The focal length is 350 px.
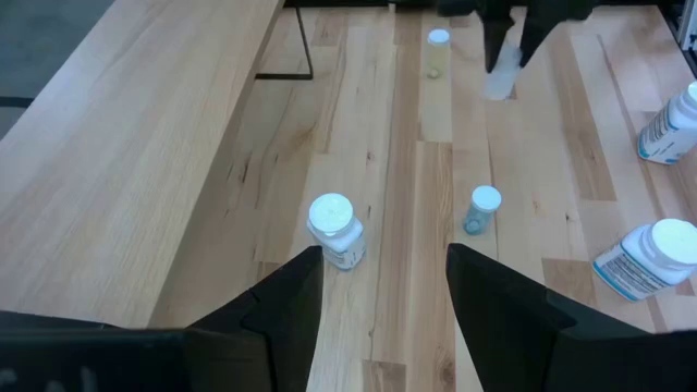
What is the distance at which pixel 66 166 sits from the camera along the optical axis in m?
0.275

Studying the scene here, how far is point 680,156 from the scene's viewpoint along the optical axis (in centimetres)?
38.6

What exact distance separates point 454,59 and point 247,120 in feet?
1.030

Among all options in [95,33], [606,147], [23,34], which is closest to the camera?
[95,33]

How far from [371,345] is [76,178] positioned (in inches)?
11.13

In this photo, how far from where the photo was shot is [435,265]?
0.363m

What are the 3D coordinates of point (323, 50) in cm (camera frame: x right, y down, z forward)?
(-4.4, -23.5, 55.5)

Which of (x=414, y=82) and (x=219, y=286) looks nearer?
(x=219, y=286)

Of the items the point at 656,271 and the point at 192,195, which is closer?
the point at 192,195

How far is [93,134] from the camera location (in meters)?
0.292

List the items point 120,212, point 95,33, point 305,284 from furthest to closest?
point 95,33
point 120,212
point 305,284

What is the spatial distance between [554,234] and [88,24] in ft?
9.040

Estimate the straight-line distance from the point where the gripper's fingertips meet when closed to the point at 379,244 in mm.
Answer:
272

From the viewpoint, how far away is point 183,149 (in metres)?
0.275

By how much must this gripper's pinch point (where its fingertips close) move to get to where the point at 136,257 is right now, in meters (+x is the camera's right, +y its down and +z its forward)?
(-0.151, 0.019, 0.120)

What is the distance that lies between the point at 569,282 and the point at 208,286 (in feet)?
1.196

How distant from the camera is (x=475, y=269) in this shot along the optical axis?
86mm

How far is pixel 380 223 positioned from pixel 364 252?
4.1cm

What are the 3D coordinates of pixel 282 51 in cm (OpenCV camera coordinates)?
(-11.1, -23.6, 56.1)

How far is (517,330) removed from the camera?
6.8 cm

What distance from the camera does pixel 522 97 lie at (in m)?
0.472

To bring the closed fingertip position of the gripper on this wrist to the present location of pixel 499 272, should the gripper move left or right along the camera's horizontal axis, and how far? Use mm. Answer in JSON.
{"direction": "right", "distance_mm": 25}

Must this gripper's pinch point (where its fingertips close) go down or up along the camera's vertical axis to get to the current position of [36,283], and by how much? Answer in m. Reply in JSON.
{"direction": "down", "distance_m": 0.035}

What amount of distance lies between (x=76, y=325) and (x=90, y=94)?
235 millimetres

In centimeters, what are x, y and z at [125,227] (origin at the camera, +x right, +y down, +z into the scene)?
(-15.7, 1.9, 24.2)

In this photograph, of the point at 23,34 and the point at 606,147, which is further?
the point at 23,34

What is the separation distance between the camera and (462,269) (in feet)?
0.304
